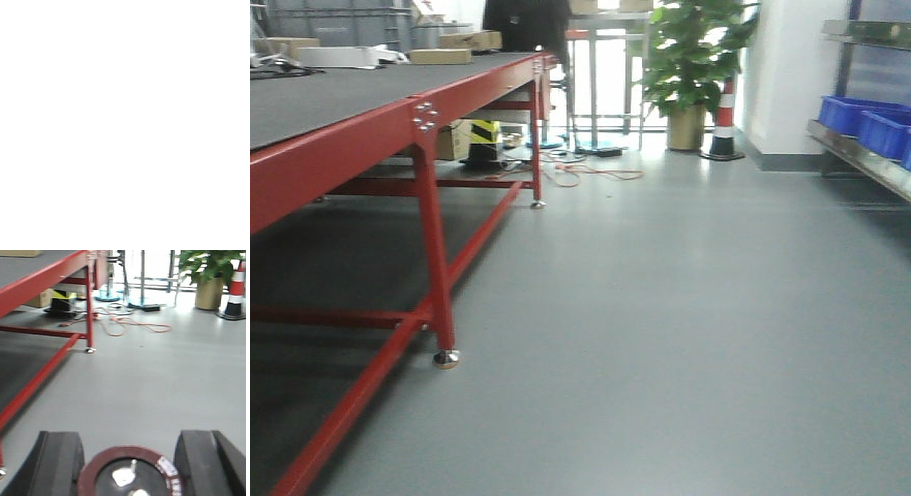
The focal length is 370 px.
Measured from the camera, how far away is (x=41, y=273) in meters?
1.742

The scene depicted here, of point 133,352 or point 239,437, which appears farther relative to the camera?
point 133,352

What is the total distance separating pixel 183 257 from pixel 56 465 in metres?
3.553

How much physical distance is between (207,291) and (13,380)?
2.053 meters

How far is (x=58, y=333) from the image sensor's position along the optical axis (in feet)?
8.962

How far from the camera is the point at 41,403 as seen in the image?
209.5 centimetres

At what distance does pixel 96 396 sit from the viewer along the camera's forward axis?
215.5 cm

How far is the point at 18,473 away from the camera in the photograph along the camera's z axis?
9.8cm

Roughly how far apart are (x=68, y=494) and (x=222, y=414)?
1987 mm

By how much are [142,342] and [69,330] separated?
0.633 meters

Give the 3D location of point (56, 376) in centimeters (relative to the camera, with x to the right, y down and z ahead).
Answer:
(-42.9, 2.1, 239.0)

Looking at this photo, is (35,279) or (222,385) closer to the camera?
(35,279)

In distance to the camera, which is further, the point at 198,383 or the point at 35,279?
the point at 198,383

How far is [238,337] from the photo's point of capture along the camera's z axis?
2.943 m

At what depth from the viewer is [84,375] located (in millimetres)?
2399

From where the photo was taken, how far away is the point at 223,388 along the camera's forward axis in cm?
223.5

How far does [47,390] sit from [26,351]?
625 mm

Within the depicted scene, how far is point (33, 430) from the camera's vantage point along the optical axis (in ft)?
6.149

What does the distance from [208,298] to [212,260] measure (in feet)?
1.188

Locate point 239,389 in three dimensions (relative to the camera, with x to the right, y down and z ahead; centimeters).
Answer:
(70.6, 10.1, 221.5)

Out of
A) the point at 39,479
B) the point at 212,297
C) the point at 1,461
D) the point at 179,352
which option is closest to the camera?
the point at 39,479

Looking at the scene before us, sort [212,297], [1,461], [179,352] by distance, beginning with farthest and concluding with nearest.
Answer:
[212,297] → [179,352] → [1,461]

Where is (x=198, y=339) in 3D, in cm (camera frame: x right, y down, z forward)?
(61.1, -27.1, 292.3)
